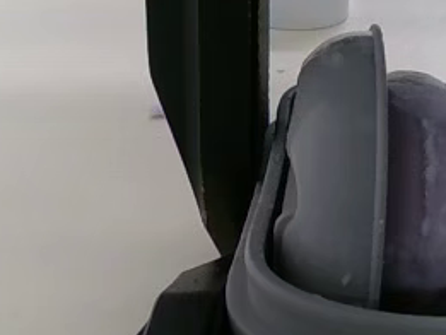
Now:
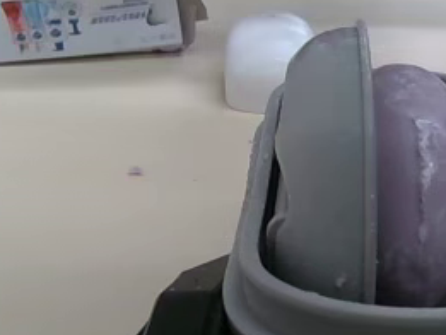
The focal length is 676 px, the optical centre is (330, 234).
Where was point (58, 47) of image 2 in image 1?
out of view
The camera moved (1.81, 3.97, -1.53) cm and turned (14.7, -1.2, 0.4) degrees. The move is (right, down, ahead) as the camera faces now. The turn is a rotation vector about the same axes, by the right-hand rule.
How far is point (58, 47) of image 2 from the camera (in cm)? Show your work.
Match in image 1: out of view, so can't triangulate
Estimated depth ≈ 31.4 cm
